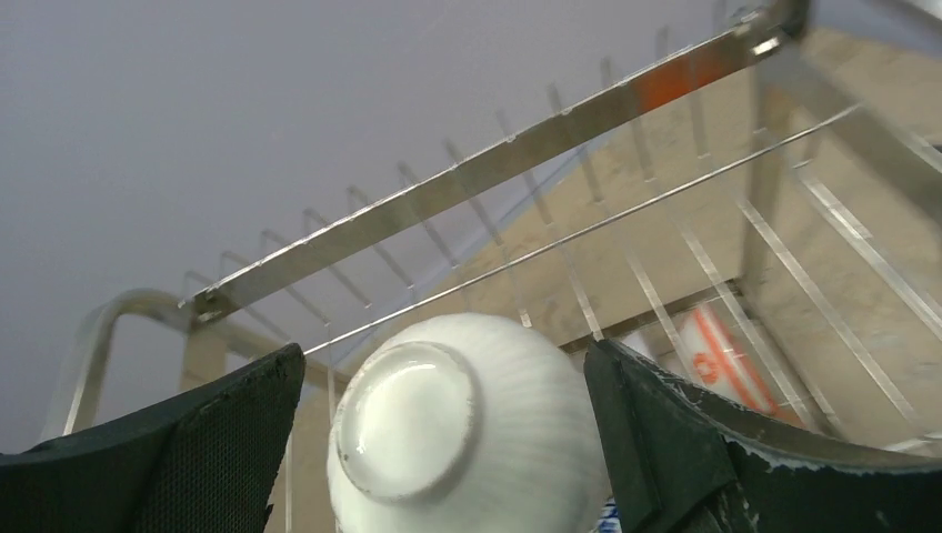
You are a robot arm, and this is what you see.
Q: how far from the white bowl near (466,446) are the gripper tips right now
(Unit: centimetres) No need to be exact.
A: 3
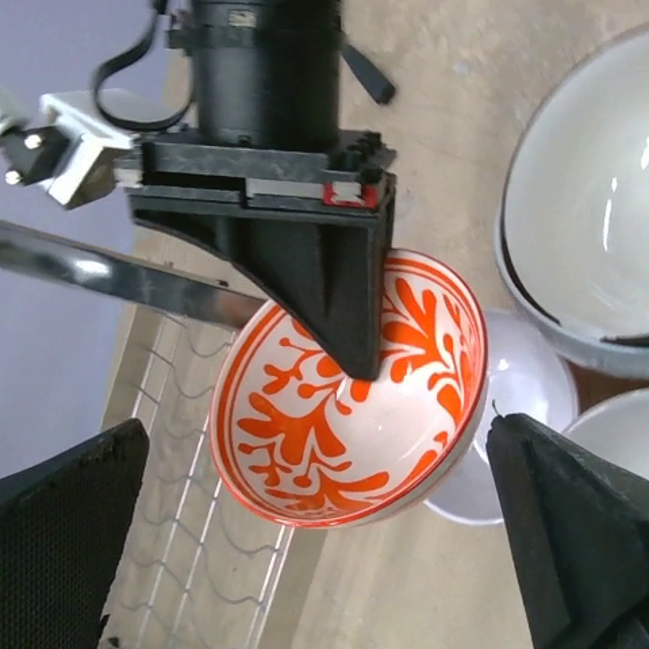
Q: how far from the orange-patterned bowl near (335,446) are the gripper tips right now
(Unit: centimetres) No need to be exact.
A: 10
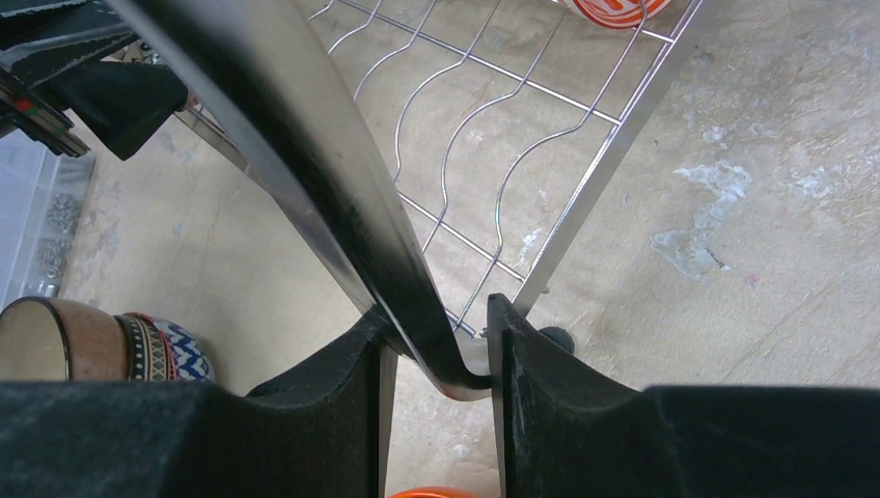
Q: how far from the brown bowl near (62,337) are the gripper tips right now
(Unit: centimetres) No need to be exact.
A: 26
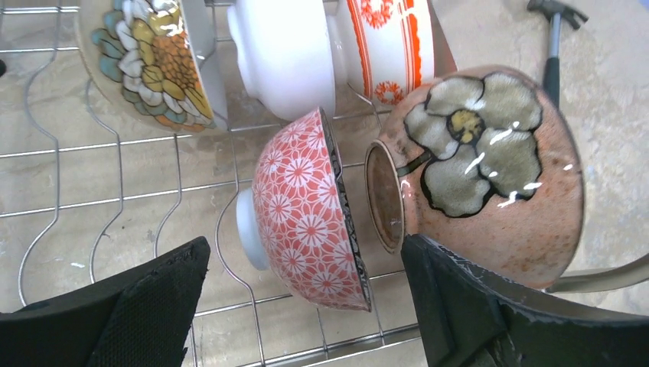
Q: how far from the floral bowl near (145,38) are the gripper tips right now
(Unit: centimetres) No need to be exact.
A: 13
